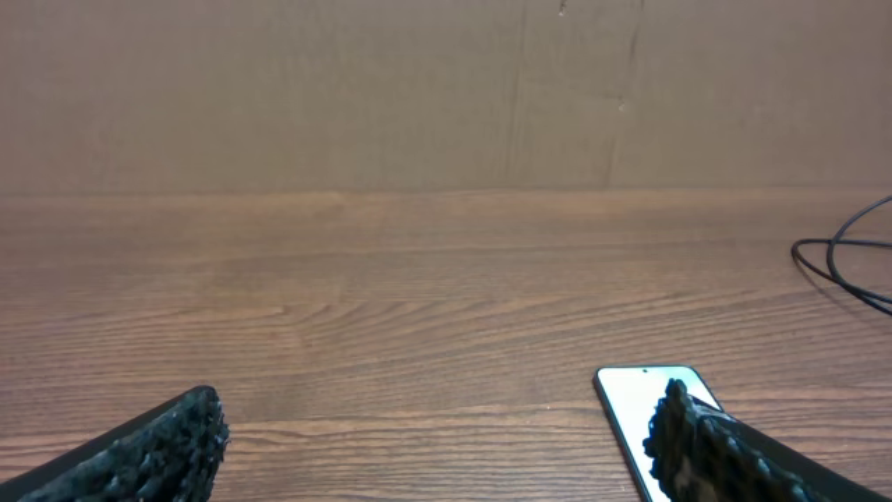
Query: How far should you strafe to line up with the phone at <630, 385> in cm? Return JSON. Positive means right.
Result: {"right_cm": 12.9}
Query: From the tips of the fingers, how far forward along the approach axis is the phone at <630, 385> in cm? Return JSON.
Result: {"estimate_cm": 17.1}
